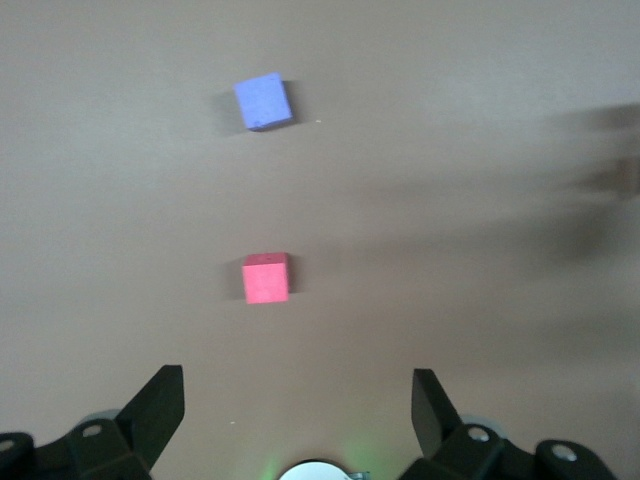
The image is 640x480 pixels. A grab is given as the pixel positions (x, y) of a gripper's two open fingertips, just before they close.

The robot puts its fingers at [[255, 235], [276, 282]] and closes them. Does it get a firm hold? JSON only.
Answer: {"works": false, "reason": "finger_hits_object"}

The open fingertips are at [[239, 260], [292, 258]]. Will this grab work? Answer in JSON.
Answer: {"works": true}

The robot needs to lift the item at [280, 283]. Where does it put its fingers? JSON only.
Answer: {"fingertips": [[240, 278], [294, 274]]}

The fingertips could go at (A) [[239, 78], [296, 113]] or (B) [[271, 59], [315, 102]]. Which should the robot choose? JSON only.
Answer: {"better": "A", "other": "slips"}

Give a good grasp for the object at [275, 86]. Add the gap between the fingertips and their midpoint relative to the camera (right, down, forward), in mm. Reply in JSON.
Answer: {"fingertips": [[236, 111], [293, 96]], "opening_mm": 82, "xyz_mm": [-81, -196, 539]}

